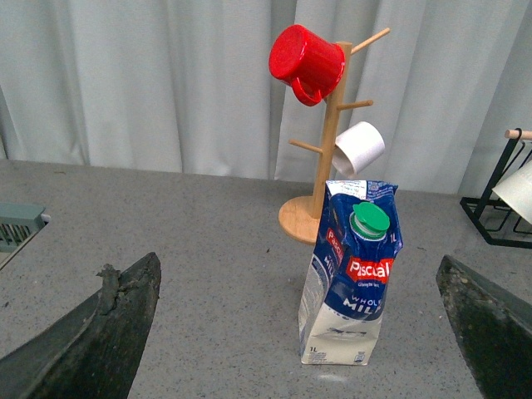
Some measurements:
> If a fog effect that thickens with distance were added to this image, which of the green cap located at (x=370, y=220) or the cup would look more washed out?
The cup
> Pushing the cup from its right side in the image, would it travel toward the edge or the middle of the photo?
The middle
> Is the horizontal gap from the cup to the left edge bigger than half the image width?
Yes
